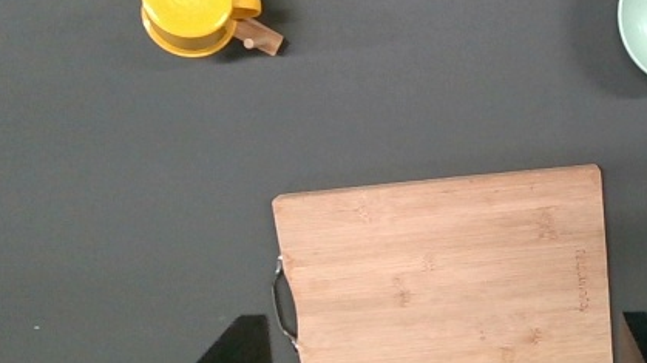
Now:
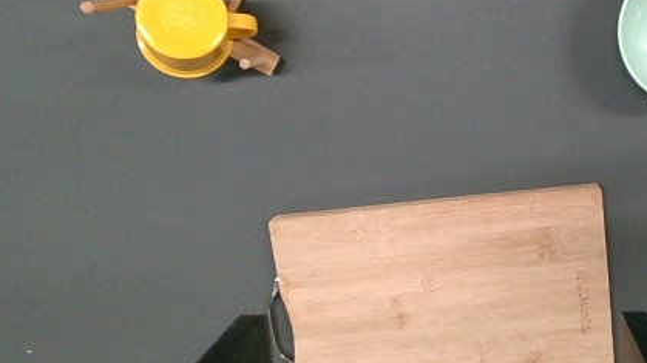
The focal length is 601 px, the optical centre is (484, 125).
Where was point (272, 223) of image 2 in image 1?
[276, 202]
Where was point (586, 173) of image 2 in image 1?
[585, 154]
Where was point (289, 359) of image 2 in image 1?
[292, 335]
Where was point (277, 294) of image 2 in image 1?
[280, 272]
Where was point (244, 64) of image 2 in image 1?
[248, 43]
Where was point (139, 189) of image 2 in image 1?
[144, 168]
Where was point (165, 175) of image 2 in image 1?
[170, 154]
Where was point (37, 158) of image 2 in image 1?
[43, 137]
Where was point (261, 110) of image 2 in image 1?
[265, 90]
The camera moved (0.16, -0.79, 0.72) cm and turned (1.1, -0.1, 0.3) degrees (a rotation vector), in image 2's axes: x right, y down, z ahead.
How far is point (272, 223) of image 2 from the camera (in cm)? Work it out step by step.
Same point in image 1: (276, 202)
Lens distortion: small
With the camera's turn undone = (276, 202) rotated by (-1.1, 0.1, -0.3) degrees = (277, 215)
Shift in y = 215 - 223 = -8 px, too small to triangulate
Depth by eye ~ 59.0 cm
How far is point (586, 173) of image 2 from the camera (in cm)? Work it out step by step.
Same point in image 1: (585, 154)
Lens distortion: small
With the camera's turn undone = (585, 154) rotated by (-1.1, 0.1, -0.3) degrees = (586, 165)
Shift in y = 165 - 173 = -8 px, too small to triangulate
Depth by eye ~ 59.5 cm
